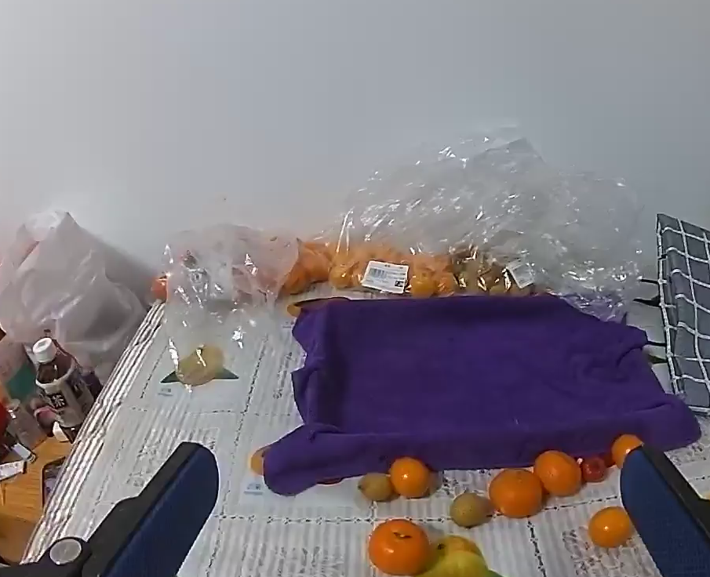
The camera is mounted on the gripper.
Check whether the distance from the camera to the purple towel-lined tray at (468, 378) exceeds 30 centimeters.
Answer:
yes
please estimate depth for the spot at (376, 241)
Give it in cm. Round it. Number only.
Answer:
64
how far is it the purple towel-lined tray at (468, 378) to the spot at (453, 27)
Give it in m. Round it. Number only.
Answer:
0.45
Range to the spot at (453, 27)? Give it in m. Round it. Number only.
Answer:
0.57
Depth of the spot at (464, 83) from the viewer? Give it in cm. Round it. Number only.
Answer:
61
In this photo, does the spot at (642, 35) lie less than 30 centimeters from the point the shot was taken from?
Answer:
no
